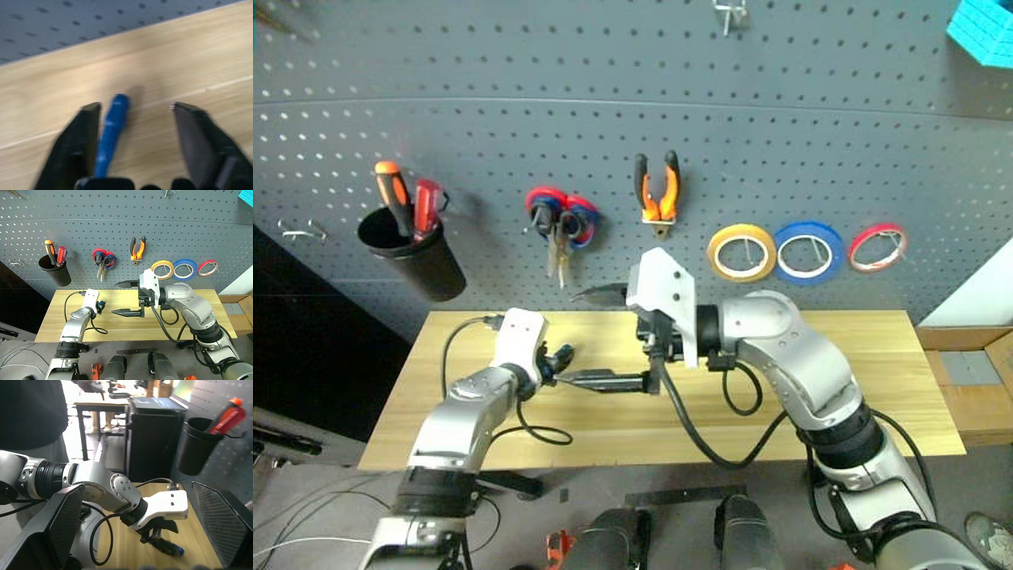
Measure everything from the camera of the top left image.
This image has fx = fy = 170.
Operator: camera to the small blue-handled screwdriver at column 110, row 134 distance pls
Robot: roughly 14.8 cm
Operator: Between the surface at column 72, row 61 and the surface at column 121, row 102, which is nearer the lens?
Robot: the surface at column 121, row 102
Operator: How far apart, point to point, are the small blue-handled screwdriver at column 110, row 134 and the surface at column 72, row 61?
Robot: roughly 11.1 cm
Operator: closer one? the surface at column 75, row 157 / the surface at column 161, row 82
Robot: the surface at column 75, row 157
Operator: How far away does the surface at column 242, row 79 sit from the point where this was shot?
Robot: roughly 17.8 cm
